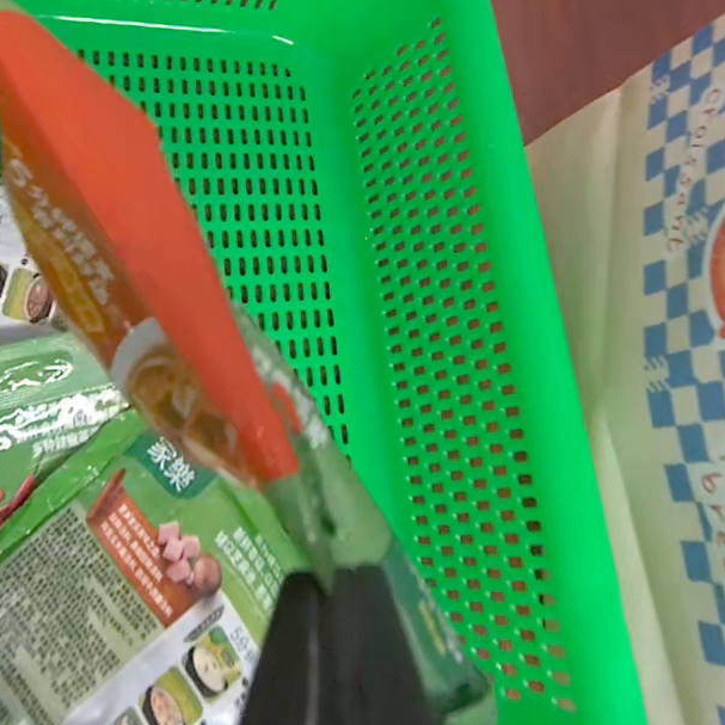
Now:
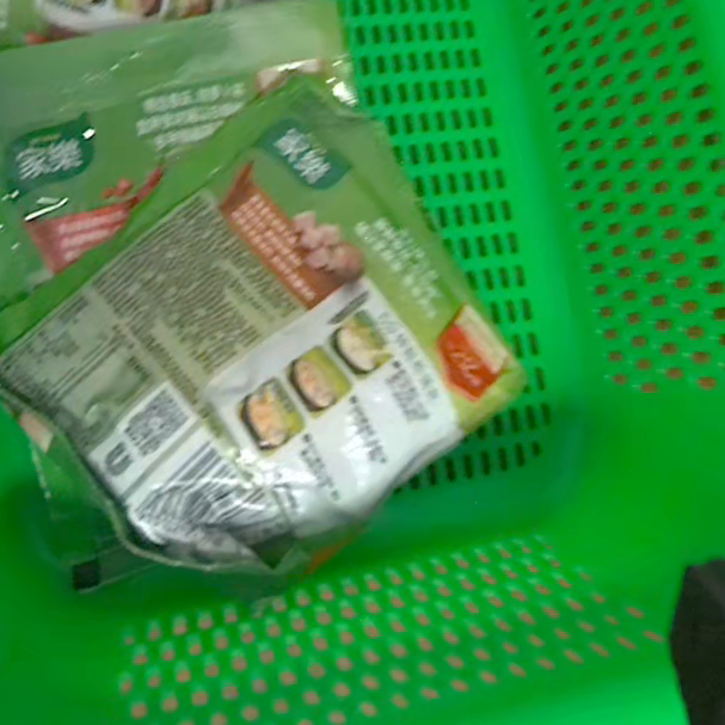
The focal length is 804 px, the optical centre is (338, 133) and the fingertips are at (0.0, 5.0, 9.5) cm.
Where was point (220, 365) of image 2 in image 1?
[78, 698]
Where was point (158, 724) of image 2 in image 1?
out of view
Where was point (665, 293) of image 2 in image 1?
[483, 602]
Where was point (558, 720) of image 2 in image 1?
out of view
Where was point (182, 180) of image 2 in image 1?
[53, 492]
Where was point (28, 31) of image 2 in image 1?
out of view
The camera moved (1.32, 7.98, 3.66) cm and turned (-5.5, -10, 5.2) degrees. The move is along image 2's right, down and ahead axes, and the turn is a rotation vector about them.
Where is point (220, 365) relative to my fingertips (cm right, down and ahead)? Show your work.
In image 1: (78, 698)
Lens distortion: small, but non-square pixels can throw off triangulation
Depth by eye ~ 23.3 cm
Right of the camera ~ -3.4 cm
Down from the camera ~ 6.3 cm
From the fingertips = (right, down, depth) - fingertips = (-3.4, 6.3, 23.3) - (0.0, 5.0, 9.5) = (-3.4, 1.3, 13.8) cm
Is that point where the fingertips would close? no
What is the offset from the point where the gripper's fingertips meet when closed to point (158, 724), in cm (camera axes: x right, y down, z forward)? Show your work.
In image 1: out of view, so can't triangulate
Depth by eye ~ 18.8 cm
Right of the camera ~ -4.2 cm
Down from the camera ~ 12.9 cm
From the fingertips = (right, down, depth) - fingertips = (-4.2, 12.9, 18.8) - (0.0, 5.0, 9.5) = (-4.2, 7.9, 9.3) cm
Is that point where the fingertips would close? no
